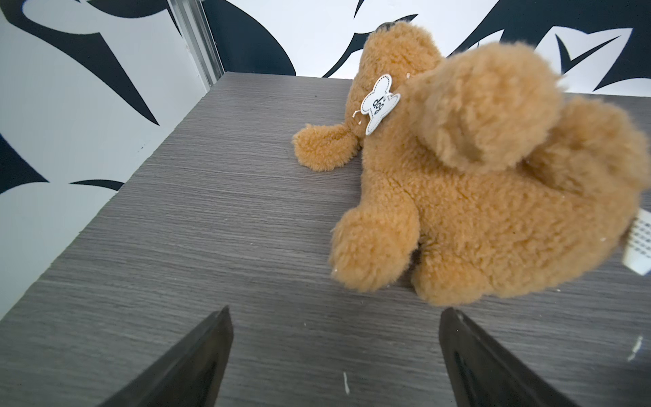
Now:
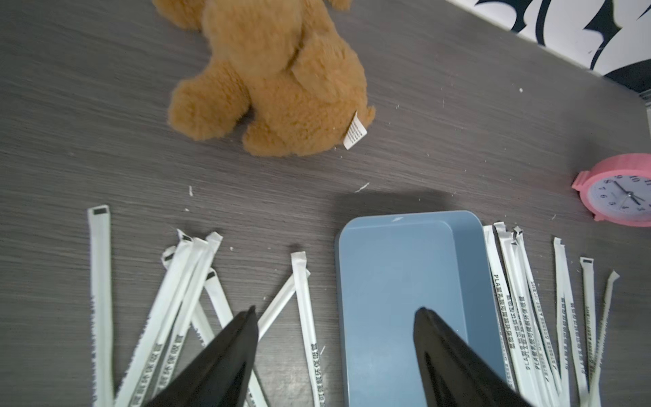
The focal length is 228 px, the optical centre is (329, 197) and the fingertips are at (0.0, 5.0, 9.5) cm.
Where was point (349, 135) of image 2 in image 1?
[637, 246]
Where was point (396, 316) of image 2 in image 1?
out of view
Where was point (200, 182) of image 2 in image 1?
[359, 364]
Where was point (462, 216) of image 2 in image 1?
out of view
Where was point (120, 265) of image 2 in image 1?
out of view
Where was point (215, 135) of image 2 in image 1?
[390, 280]
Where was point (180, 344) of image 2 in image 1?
out of view
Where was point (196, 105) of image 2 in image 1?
[377, 239]
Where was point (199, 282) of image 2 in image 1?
out of view
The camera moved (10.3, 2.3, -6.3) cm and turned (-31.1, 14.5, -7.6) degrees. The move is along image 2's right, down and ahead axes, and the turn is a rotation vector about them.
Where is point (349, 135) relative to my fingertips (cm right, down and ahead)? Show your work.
In image 1: (637, 246)
Lens distortion: small
Corrected for the turn = (637, 246) rotated by (31.1, -14.5, 7.6) degrees = (514, 151)
Shift in x = 514 - 349 = 165 px
Pixels from centre = 514 - 329 = 185 px
Depth = (focal length * move right - pixels from centre * move ahead) / shift = (228 * 10.3 - 185 * (-6.3)) / 165 = (2348.4 - (-1165.5)) / 165 = 3513.9 / 165 = 21.3 cm
Right of the camera: about 1.8 cm
Down from the camera: about -5.5 cm
From the fingertips = (right, down, depth) - fingertips = (1.8, -5.5, 21.3) - (0.0, 5.0, 9.5) = (1.8, -10.5, 11.8) cm
Between the fingers? no
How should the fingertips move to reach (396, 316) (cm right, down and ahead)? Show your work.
In image 1: out of view, so can't triangulate
Depth: about 26.3 cm
Right of the camera: about 7.8 cm
Down from the camera: about 12.9 cm
From the fingertips = (right, down, depth) - fingertips = (7.8, 12.9, 26.3) - (0.0, 5.0, 9.5) = (7.8, 7.9, 16.8) cm
Between the fingers? no
